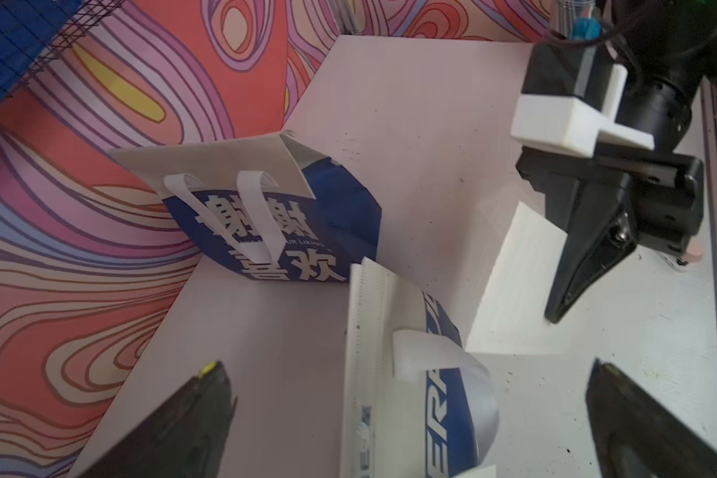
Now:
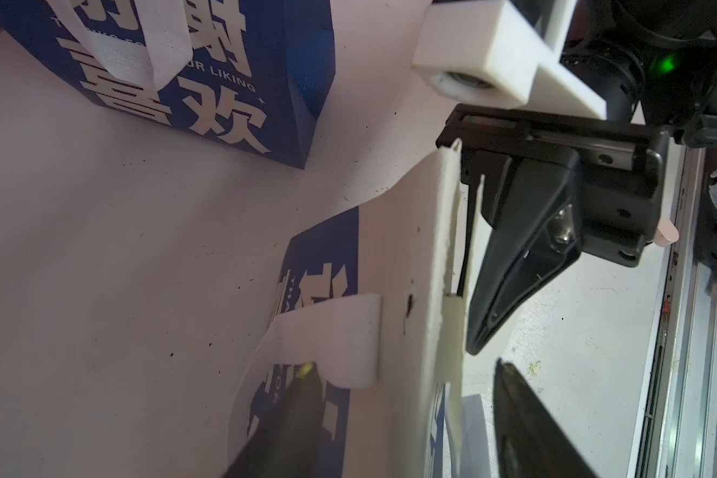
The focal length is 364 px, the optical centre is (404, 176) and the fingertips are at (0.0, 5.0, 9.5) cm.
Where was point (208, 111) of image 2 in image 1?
[305, 265]
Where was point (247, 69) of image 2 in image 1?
[315, 236]
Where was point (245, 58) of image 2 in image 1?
[312, 231]
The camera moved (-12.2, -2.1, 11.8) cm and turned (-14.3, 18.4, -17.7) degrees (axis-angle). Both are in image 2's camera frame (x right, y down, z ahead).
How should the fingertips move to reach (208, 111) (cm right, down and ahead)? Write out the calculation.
Same point in image 1: (305, 265)
Lens distortion: small
Without the rotation = (305, 265) rotated by (14.3, -18.4, 17.7) degrees = (155, 121)
Parallax in x = 155 - 208 = -53 px
Pixels from centre = 155 - 404 = -249 px
Depth = (focal length · move right - pixels from centre · move ahead) / parallax = (364 · (-12.2) - (-249) · 11.8) / (-53) = (-4440.8 - (-2938.2)) / (-53) = -1502.6 / (-53) = 28.4 cm
Right of the camera ≈ -15.4 cm
Down from the camera ≈ -4.7 cm
Offset = (right, down, depth) - fingertips = (-15.4, -4.7, 28.4) - (0.0, 5.0, 9.5) = (-15.4, -9.7, 18.9) cm
Is that point where the fingertips would close? no
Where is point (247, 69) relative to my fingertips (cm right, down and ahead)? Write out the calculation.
Same point in image 1: (315, 236)
Lens distortion: small
Without the rotation = (315, 236) rotated by (14.3, -18.4, 17.7) degrees = (175, 93)
Parallax in x = 175 - 247 = -72 px
Pixels from centre = 175 - 404 = -229 px
Depth = (focal length · move right - pixels from centre · move ahead) / parallax = (364 · (-12.2) - (-229) · 11.8) / (-72) = (-4440.8 - (-2702.2)) / (-72) = -1738.6 / (-72) = 24.1 cm
Right of the camera ≈ -10.5 cm
Down from the camera ≈ -6.7 cm
Offset = (right, down, depth) - fingertips = (-10.5, -6.7, 24.1) - (0.0, 5.0, 9.5) = (-10.5, -11.7, 14.6) cm
Is that point where the fingertips would close? no
